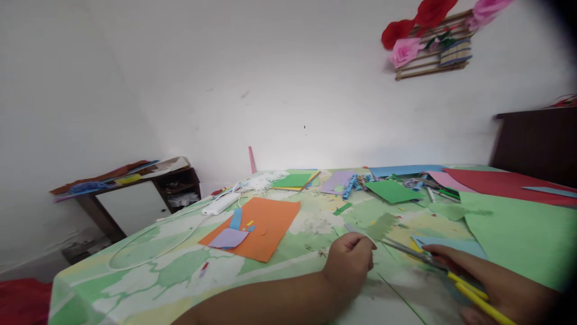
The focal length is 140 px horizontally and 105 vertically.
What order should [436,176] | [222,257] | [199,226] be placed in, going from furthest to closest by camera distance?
[436,176]
[199,226]
[222,257]

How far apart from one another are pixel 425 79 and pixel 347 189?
27.74 inches

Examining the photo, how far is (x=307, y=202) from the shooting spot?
0.504m

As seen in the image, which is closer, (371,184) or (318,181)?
(371,184)

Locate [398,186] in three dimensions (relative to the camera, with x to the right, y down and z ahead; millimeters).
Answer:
(392, 111, 511)

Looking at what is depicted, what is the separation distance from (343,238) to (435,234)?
0.243 metres

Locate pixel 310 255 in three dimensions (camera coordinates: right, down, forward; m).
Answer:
(0.041, 0.249, 0.288)

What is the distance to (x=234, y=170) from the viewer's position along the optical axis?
1.491m

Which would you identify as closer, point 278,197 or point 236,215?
point 236,215

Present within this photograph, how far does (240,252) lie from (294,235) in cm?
13.2

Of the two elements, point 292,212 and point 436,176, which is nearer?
point 292,212

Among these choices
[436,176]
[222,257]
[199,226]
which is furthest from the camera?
[436,176]

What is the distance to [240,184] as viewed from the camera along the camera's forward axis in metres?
0.750

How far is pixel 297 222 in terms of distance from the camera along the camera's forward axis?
39.9 cm

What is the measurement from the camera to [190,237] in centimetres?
40.1

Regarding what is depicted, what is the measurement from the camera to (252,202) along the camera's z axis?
1.834 ft

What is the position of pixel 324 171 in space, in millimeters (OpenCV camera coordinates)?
(209, 62, 865)

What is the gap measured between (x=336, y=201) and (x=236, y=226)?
0.335 meters

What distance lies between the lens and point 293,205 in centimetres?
50.0

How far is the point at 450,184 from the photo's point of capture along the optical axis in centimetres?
48.3

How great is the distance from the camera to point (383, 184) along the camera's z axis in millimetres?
541

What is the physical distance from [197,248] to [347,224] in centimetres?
38.9

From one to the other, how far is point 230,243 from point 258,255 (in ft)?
0.320
